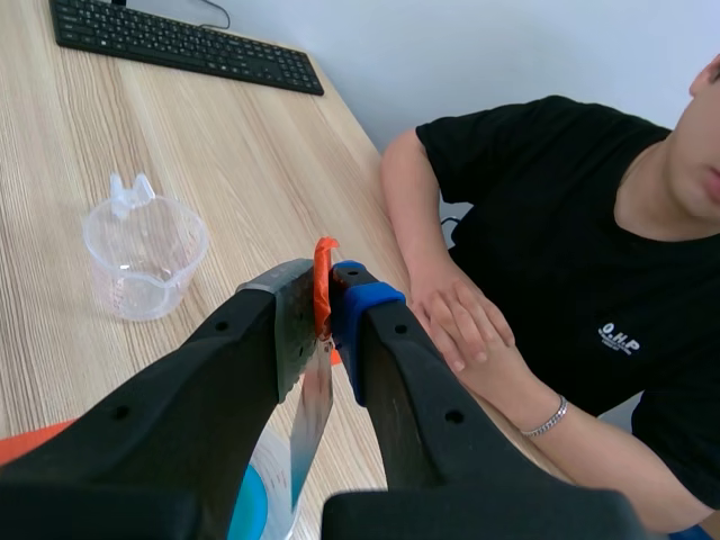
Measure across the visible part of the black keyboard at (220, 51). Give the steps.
Real size ≈ 40.5 cm
Edges: (53, 18), (313, 70)
Size in pixels = √((313 − 53)² + (70 − 18)²) = 265 px
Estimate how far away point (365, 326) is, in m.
0.10
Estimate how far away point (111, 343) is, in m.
0.38
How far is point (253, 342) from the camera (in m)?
0.09
